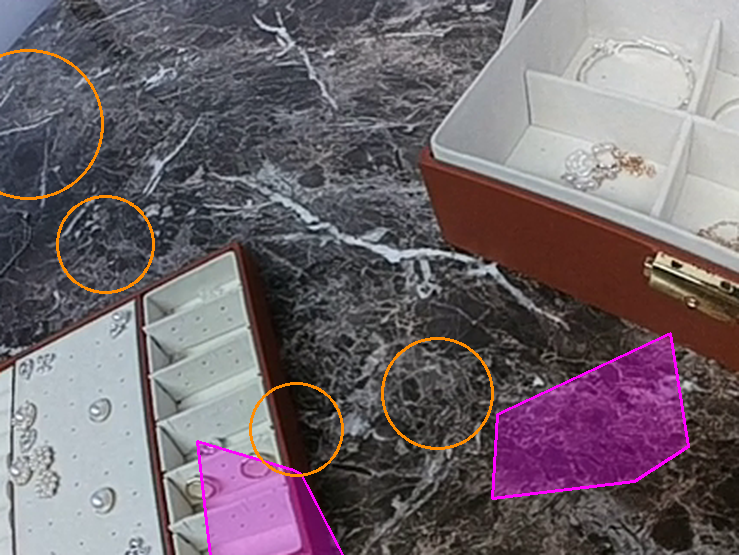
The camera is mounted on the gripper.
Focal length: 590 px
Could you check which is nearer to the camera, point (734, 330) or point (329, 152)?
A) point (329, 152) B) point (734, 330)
B
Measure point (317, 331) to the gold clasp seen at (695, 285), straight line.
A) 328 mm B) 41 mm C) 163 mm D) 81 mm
C
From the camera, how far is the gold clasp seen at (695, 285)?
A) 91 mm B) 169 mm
B
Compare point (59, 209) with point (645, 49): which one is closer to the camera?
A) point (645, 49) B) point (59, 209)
A
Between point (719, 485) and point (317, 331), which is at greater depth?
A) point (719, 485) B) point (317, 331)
B
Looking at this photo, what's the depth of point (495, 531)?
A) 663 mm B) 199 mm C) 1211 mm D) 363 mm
B
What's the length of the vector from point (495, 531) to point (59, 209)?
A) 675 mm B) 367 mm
B
